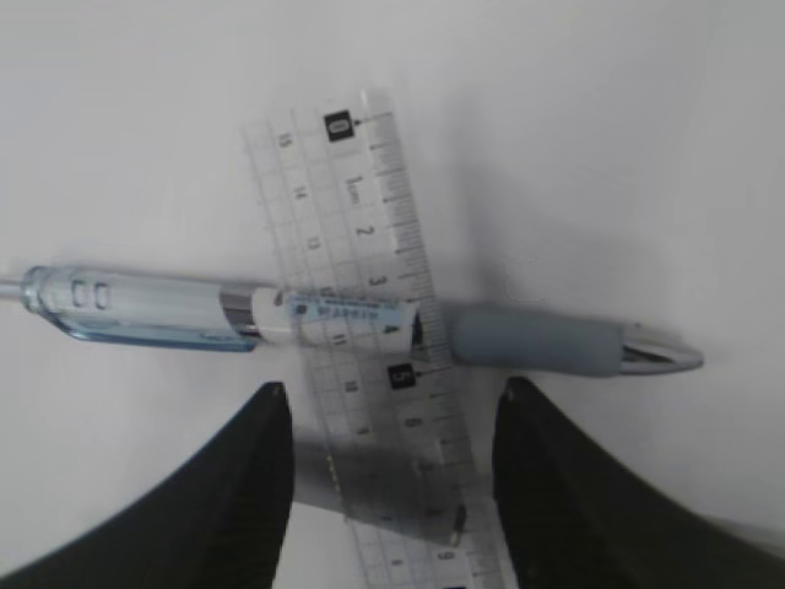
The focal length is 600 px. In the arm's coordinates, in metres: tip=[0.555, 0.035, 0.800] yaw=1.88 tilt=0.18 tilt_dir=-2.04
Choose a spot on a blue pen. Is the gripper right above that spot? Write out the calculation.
Blue pen: at (344, 325)
Spot straight below the gripper: (392, 385)
Error right in the image: about -0.009 m
Error up in the image: about 0.014 m
Image right, in the arm's axes = (cos(yaw), sin(yaw)) = (cos(1.88), sin(1.88)) = (-0.304, 0.953)
Image up, in the arm's axes = (-sin(yaw), cos(yaw)) = (-0.953, -0.304)
Move = error right * image right + error up * image up = -0.009 * (-0.304, 0.953) + 0.014 * (-0.953, -0.304) = (-0.011, -0.013) m
New position = tip + move = (0.555, 0.035) + (-0.011, -0.013) = (0.544, 0.022) m
Length of the move = sqrt((-0.011)^2 + (-0.013)^2) = 0.017 m
Lined up (within 0.02 m)? 0.017 < 0.02, so yes
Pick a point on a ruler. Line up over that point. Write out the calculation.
Ruler: at (367, 330)
Spot straight below the gripper: (392, 385)
Error right in the image: about -0.004 m
Error up in the image: about 0.014 m
Image right, in the arm's axes = (cos(yaw), sin(yaw)) = (cos(1.88), sin(1.88)) = (-0.304, 0.953)
Image up, in the arm's axes = (-sin(yaw), cos(yaw)) = (-0.953, -0.304)
Move = error right * image right + error up * image up = -0.004 * (-0.304, 0.953) + 0.014 * (-0.953, -0.304) = (-0.012, -0.008) m
New position = tip + move = (0.555, 0.035) + (-0.012, -0.008) = (0.543, 0.027) m
Length of the move = sqrt((-0.012)^2 + (-0.008)^2) = 0.014 m
Already lined up (within 0.02 m)? 0.014 < 0.02, so yes
